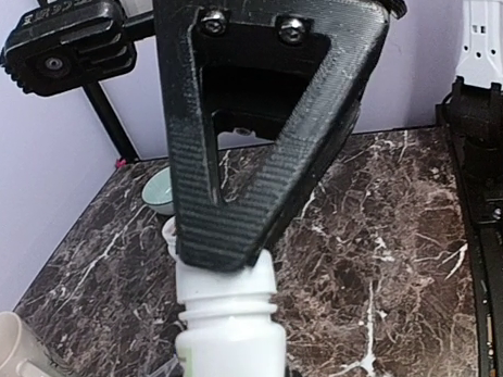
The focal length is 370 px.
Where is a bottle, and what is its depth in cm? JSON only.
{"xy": [230, 347], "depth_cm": 7.8}
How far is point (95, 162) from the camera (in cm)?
85.3
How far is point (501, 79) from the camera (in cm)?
31.9
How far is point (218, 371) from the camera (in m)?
0.076
